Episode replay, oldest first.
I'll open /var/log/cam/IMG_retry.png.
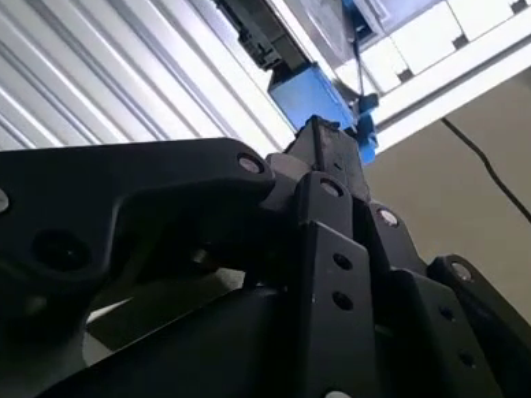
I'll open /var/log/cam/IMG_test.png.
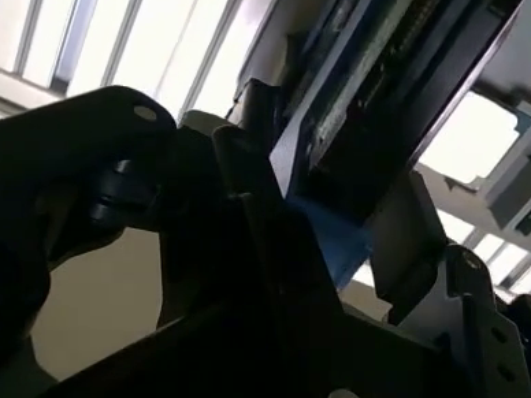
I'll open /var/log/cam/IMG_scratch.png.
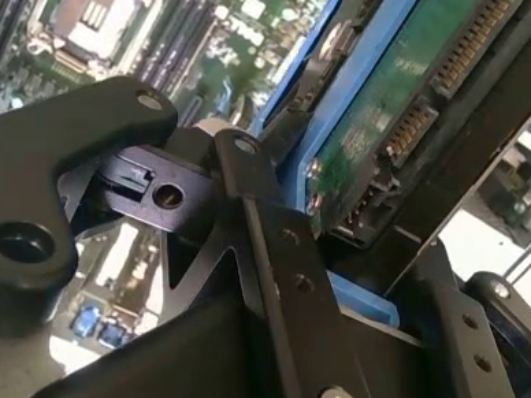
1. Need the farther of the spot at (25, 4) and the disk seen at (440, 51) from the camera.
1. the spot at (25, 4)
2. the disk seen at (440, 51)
1
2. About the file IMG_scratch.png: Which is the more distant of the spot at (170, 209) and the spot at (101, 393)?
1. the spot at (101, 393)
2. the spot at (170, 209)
2
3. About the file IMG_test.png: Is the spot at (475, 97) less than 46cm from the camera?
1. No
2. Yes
2
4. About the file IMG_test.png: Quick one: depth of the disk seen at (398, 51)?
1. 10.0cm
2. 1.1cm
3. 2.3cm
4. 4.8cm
1
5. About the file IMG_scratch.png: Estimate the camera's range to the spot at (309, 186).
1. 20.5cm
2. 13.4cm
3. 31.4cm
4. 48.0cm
2
